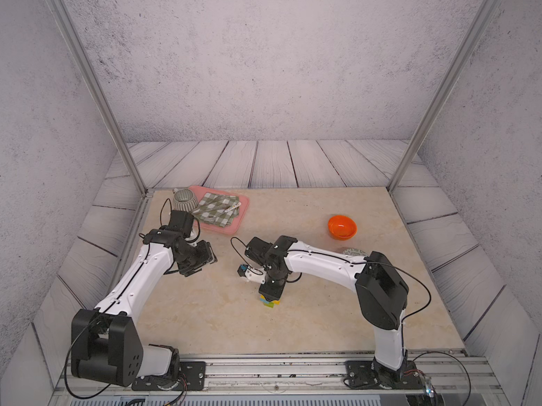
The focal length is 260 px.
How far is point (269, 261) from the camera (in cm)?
63.5
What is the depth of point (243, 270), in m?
0.797
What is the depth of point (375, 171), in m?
1.205
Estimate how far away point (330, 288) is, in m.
0.922
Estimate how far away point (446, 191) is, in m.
0.927
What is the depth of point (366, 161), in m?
1.161
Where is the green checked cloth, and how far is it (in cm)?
(215, 209), 114.9 cm
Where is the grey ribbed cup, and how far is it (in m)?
(184, 199), 1.180 m
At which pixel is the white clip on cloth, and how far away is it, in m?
(235, 204), 1.146 m
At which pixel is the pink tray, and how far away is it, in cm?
(199, 191), 125.8 cm
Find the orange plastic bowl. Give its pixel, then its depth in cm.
(343, 227), 105.7 cm
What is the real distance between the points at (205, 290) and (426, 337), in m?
0.721
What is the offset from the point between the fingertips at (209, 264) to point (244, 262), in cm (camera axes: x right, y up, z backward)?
11.6, 1.4, 4.8
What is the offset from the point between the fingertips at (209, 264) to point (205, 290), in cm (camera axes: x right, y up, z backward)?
-2.7, -11.0, -8.3
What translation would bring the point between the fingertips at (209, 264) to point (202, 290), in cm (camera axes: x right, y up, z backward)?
-3.7, -11.2, -8.3
